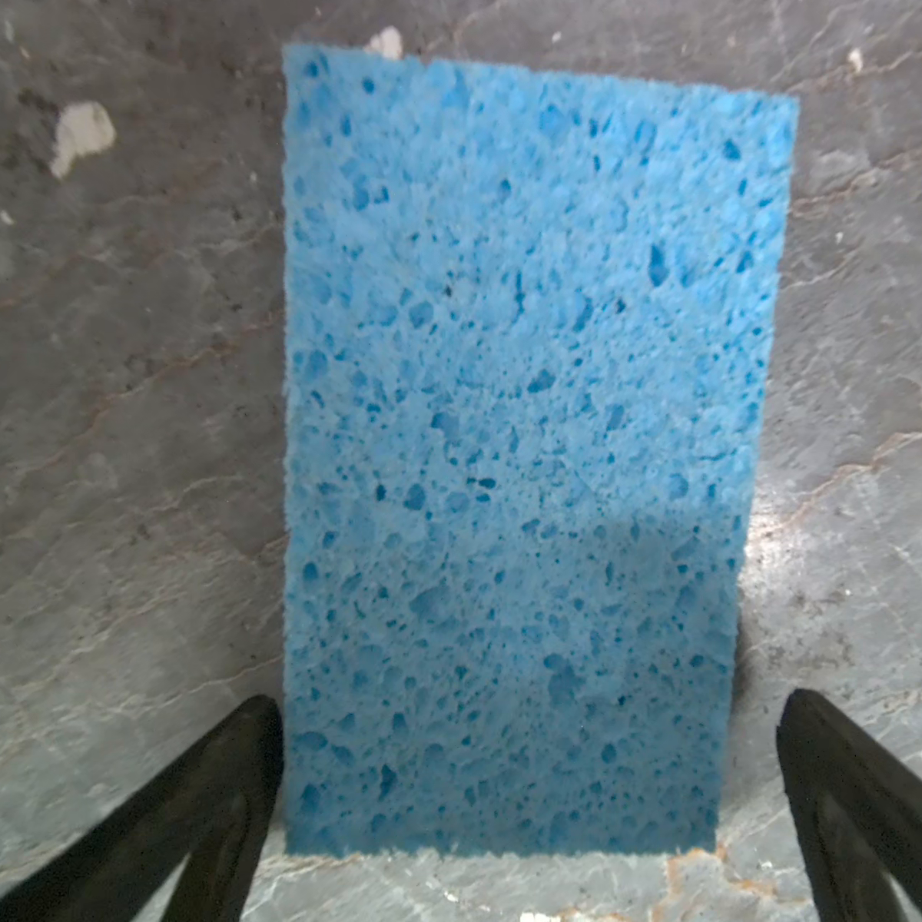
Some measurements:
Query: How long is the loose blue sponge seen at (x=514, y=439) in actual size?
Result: 118 millimeters
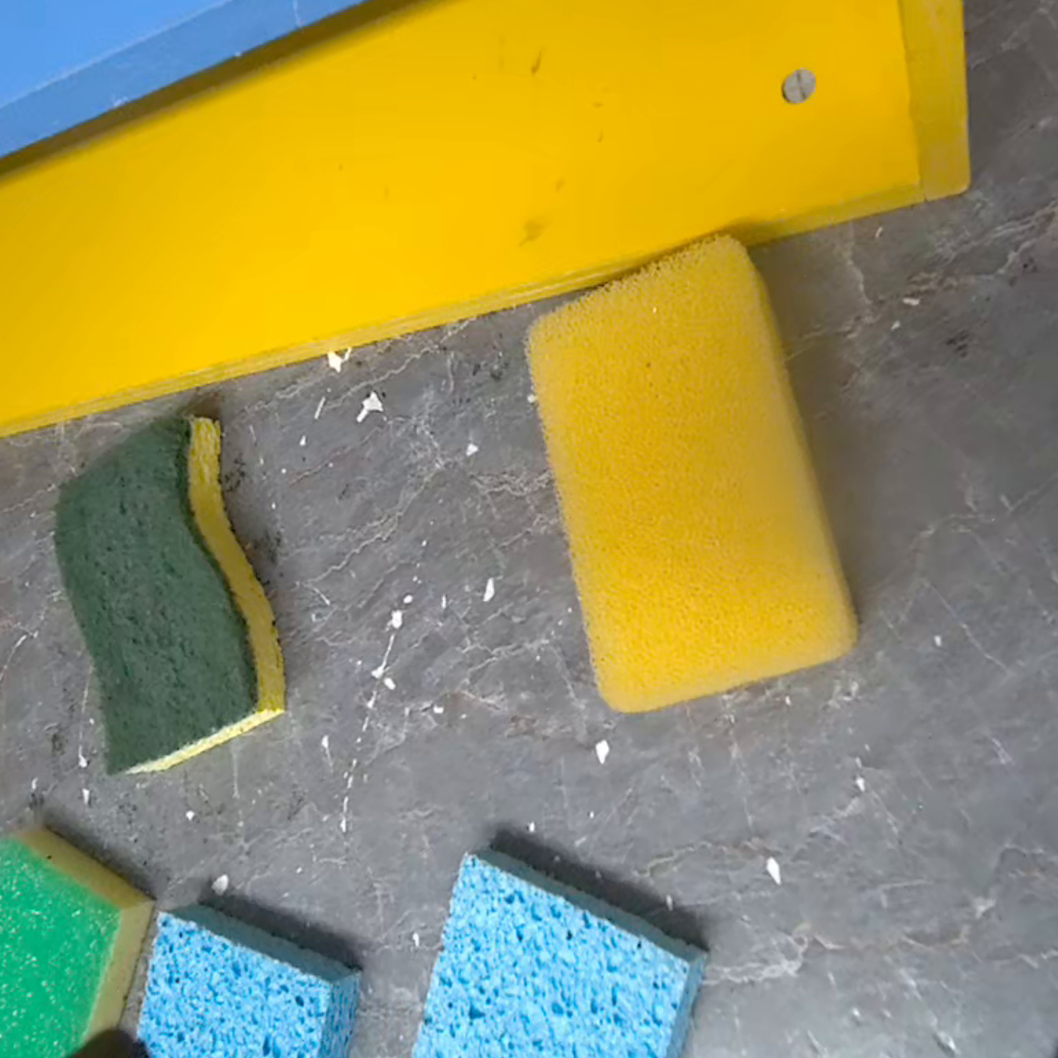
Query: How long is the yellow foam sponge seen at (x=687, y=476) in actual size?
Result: 114 millimeters
